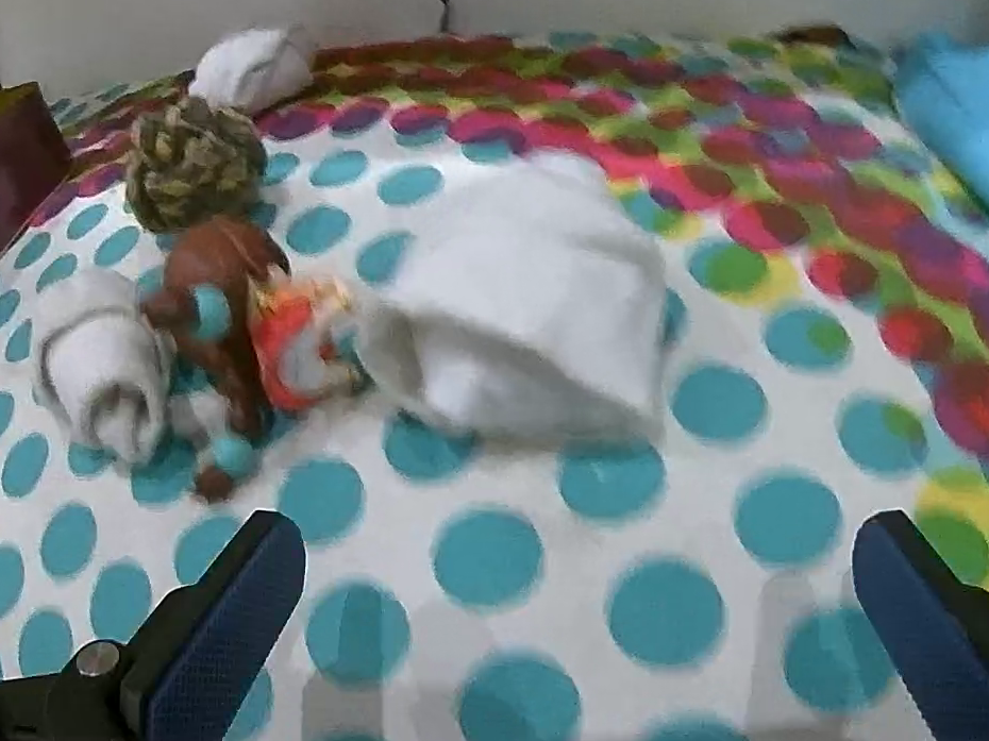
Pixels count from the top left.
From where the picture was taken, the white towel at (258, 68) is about 25.3 centimetres away.
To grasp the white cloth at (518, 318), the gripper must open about 6.3 centimetres.
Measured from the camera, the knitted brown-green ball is 18.8 centimetres away.
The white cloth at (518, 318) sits 12.8 centimetres from the camera.
